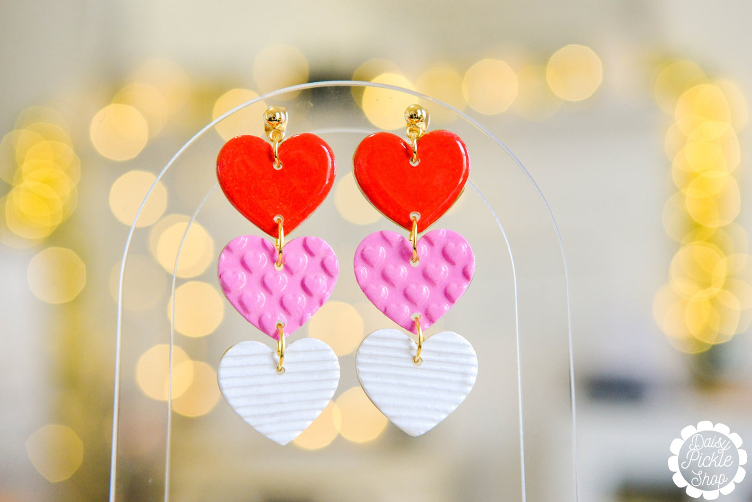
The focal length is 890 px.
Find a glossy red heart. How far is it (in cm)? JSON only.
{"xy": [272, 182], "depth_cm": 17.3}
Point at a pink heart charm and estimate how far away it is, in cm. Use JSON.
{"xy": [276, 285], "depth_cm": 17.3}
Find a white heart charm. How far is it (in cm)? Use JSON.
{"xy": [415, 381], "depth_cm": 17.3}
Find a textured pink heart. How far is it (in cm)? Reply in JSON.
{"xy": [415, 280], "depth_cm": 17.5}
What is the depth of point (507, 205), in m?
0.202
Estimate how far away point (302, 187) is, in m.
0.173
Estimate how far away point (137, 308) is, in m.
0.207
